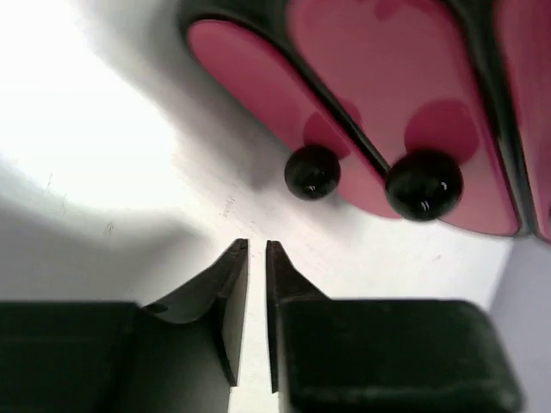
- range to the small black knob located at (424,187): 12.8 cm
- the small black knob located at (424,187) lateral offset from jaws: 6.4 cm right
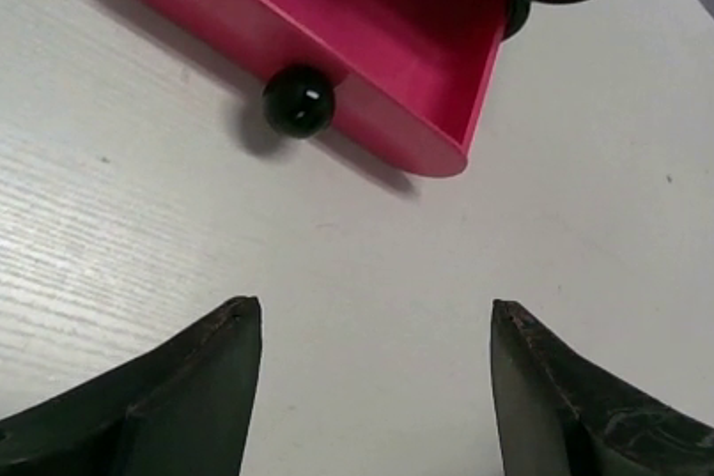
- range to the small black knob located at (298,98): 28.3 cm
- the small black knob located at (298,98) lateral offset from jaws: 3.6 cm left
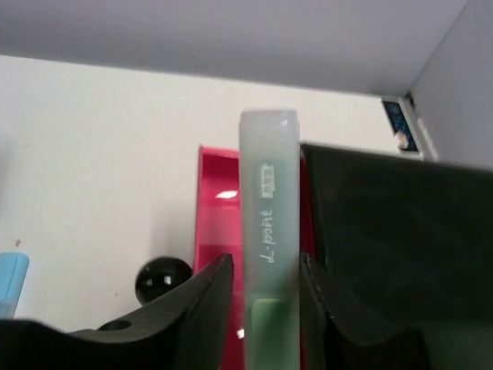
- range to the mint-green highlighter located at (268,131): 12.9 cm
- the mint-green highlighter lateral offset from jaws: 0.2 cm right
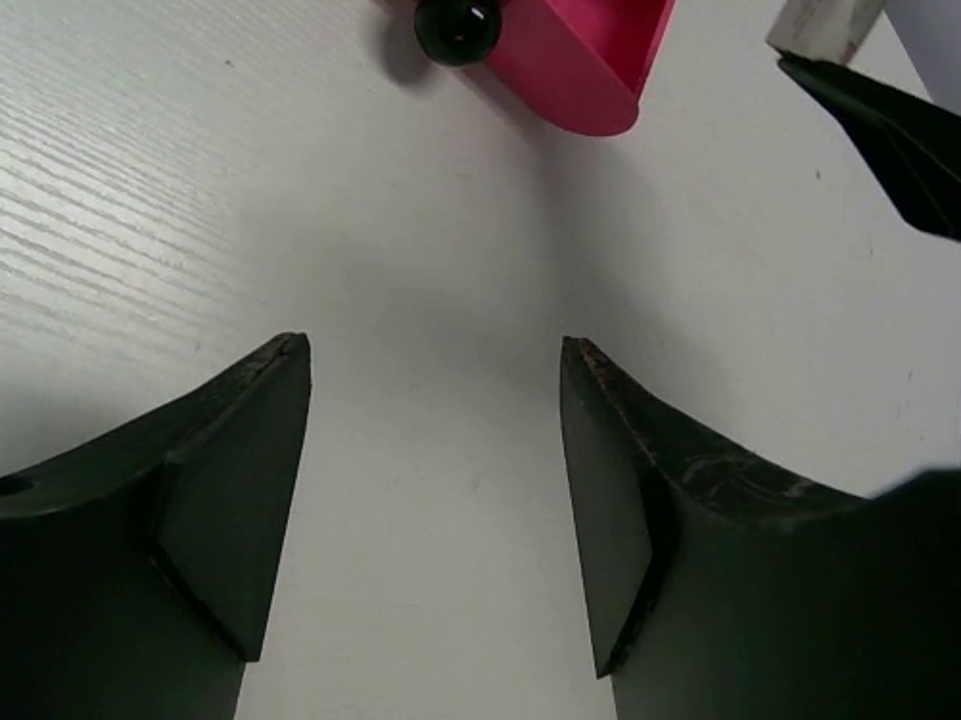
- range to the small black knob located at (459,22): 25.3 cm
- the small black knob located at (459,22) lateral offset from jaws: 0.4 cm right
